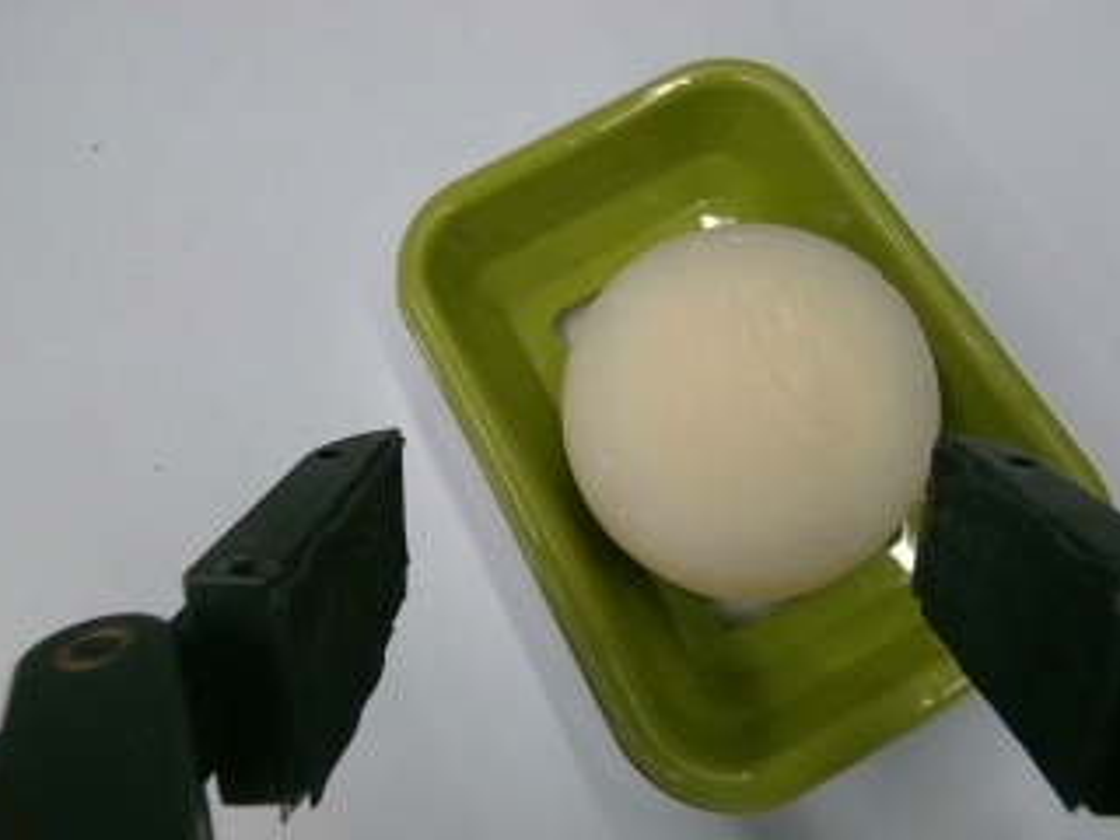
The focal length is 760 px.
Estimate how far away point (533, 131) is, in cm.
19.8
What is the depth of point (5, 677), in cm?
17.2
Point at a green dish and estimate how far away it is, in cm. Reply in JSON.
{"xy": [750, 705], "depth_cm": 13.9}
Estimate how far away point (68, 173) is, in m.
0.210
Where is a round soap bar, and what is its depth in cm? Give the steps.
Position in the image: (750, 379)
Edge pixels: (667, 242), (833, 574)
Size in pixels = sqrt((833 - 667)^2 + (574 - 242)^2) = 371 px
True size: about 6.3 cm
Distance = focal length * true size / size in pixels = 760 * 6.3 / 371 = 12.9 cm
